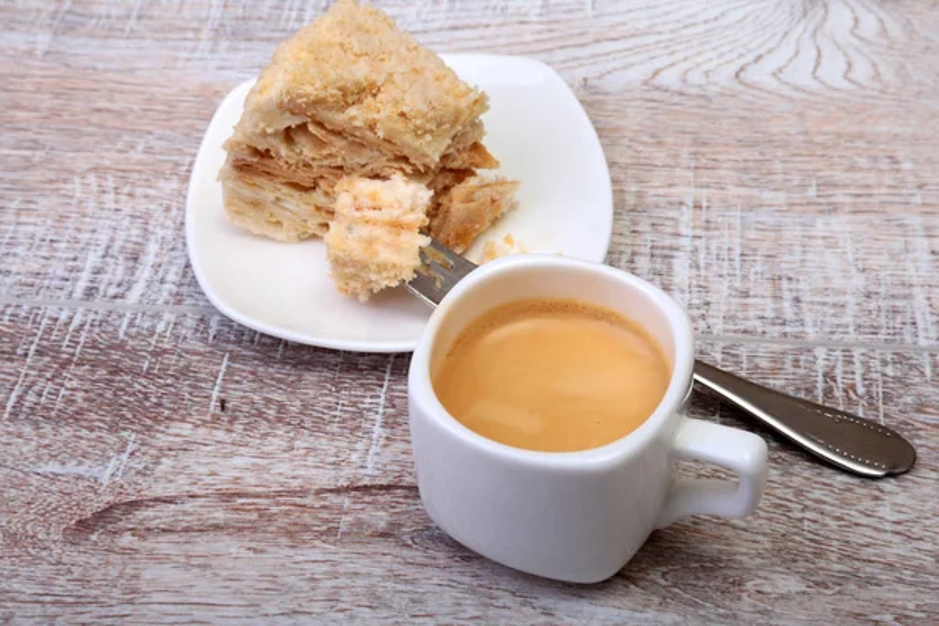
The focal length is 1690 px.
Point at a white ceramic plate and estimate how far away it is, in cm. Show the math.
Position in the image: (396, 315)
Edges: (202, 290), (600, 146)
Apparent size = √((600 − 202)² + (290 − 146)²) = 423 px
Real size ≈ 14.1 cm
Depth = focal length × real size / apparent size = 1690 × 14.1 / 423 = 56.3 cm
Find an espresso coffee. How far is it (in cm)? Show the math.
Position in the image: (553, 374)
Edges: (434, 377), (669, 374)
Apparent size = √((669 − 434)² + (377 − 374)²) = 235 px
Real size ≈ 6.3 cm
Depth = focal length × real size / apparent size = 1690 × 6.3 / 235 = 45.3 cm
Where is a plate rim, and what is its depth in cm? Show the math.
Position in the image: (357, 345)
Edges: (201, 288), (595, 135)
Apparent size = √((595 − 201)² + (288 − 135)²) = 423 px
Real size ≈ 13.2 cm
Depth = focal length × real size / apparent size = 1690 × 13.2 / 423 = 52.7 cm
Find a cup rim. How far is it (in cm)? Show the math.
Position in the image: (543, 457)
Edges: (412, 363), (690, 370)
Apparent size = √((690 − 412)² + (370 − 363)²) = 278 px
Real size ≈ 7.2 cm
Depth = focal length × real size / apparent size = 1690 × 7.2 / 278 = 43.8 cm
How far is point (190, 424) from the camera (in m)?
0.512
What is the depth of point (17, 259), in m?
0.576
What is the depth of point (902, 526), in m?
0.478
